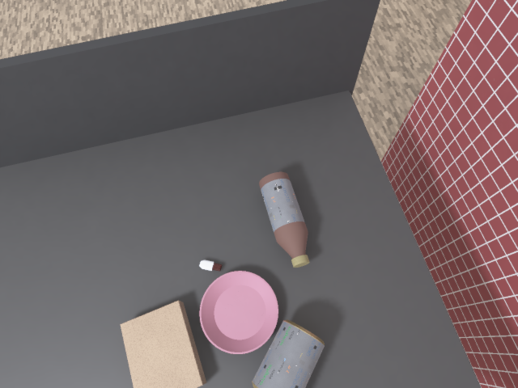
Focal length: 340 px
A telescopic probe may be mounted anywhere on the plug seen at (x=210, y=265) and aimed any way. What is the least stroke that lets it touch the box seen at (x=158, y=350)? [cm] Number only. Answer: 7
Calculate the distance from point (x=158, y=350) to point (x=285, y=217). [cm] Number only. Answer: 30
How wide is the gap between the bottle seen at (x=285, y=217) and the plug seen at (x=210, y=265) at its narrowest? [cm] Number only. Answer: 11
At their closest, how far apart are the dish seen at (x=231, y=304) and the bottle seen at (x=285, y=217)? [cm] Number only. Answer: 5
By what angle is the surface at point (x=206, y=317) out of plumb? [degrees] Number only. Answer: 44
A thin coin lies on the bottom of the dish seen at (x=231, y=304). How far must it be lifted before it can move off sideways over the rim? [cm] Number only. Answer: 2
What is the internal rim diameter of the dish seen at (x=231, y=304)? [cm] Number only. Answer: 13
